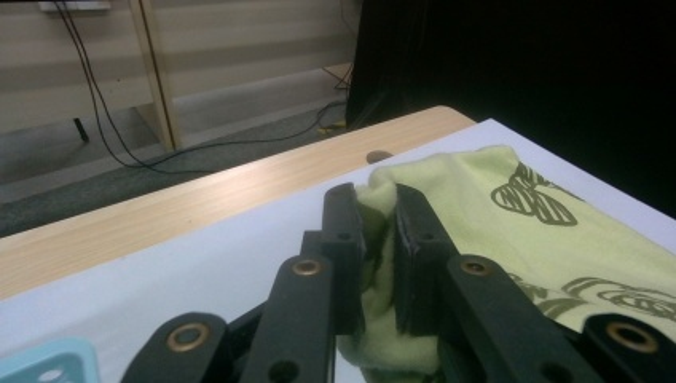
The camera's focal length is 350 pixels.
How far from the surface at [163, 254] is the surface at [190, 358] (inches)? 12.3 inches
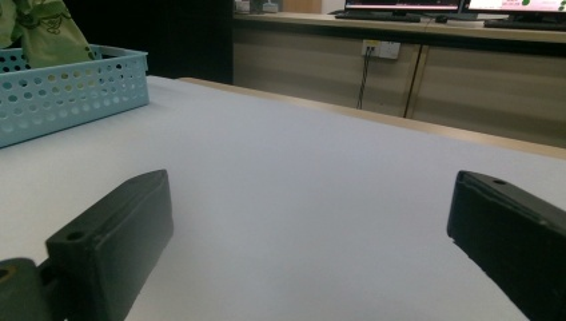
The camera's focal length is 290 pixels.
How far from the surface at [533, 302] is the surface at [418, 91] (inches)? 58.9 inches
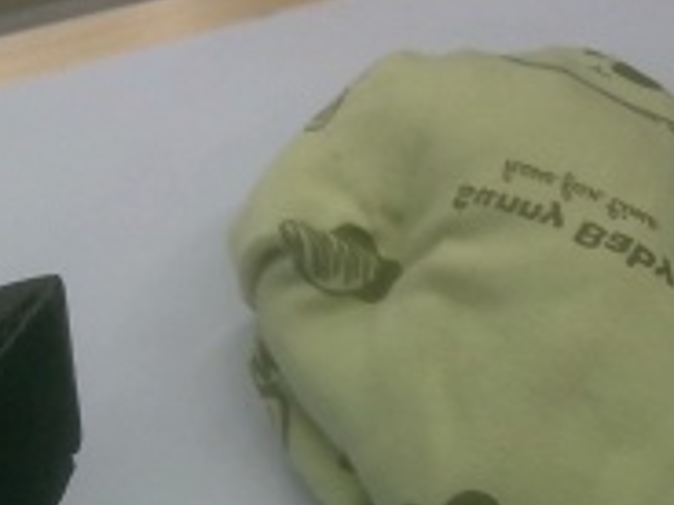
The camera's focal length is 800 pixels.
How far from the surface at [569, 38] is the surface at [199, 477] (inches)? 13.1 inches
